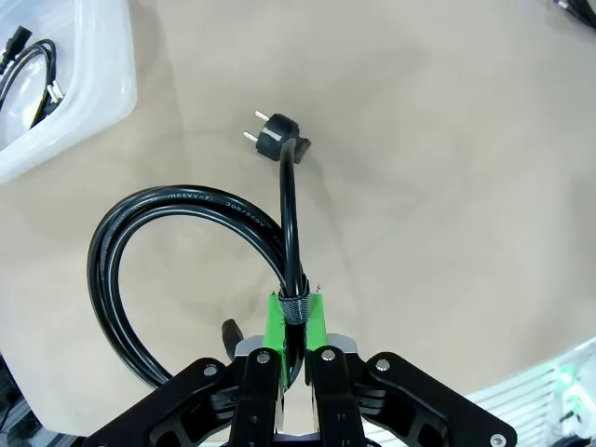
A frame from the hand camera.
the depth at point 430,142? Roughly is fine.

Close to 11 in.

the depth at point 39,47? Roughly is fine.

Close to 10 in.

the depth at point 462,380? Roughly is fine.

Close to 12 in.

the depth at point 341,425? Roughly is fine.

Close to 3 in.

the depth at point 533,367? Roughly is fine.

Close to 12 in.

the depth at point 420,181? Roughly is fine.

Close to 11 in.

